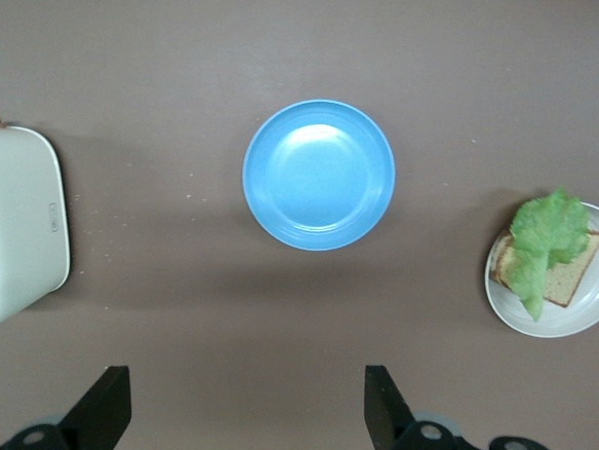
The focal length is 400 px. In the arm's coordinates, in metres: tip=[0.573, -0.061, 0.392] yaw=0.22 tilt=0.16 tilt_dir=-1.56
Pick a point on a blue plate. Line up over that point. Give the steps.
Blue plate: at (319, 172)
Spot straight below the gripper: (275, 198)
Error right in the picture ~ 0.059 m
Error up in the picture ~ 0.035 m
Picture right, in the arm's axes = (cos(yaw), sin(yaw)) = (cos(0.22), sin(0.22)) = (0.976, 0.218)
Picture up, in the arm's axes = (-sin(yaw), cos(yaw)) = (-0.218, 0.976)
Move = error right * picture right + error up * picture up = 0.059 * (0.976, 0.218) + 0.035 * (-0.218, 0.976) = (0.050, 0.047) m
Target = tip + move = (0.573, -0.061) + (0.050, 0.047) = (0.623, -0.014) m
Distance to move = sqrt(0.050**2 + 0.047**2) = 0.069 m
Lined up before moving (within 0.02 m)? 0.069 >= 0.02, so no
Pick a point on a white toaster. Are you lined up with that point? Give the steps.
White toaster: at (5, 229)
Spot straight below the gripper: (275, 198)
Error right in the picture ~ -0.292 m
Error up in the picture ~ -0.004 m
Picture right, in the arm's axes = (cos(yaw), sin(yaw)) = (cos(0.22), sin(0.22)) = (0.976, 0.218)
Picture up, in the arm's axes = (-sin(yaw), cos(yaw)) = (-0.218, 0.976)
Move = error right * picture right + error up * picture up = -0.292 * (0.976, 0.218) + (-0.004) * (-0.218, 0.976) = (-0.284, -0.068) m
Target = tip + move = (0.573, -0.061) + (-0.284, -0.068) = (0.289, -0.129) m
Distance to move = sqrt((-0.284)**2 + (-0.068)**2) = 0.292 m
Lined up (within 0.02 m)? 0.292 >= 0.02, so no
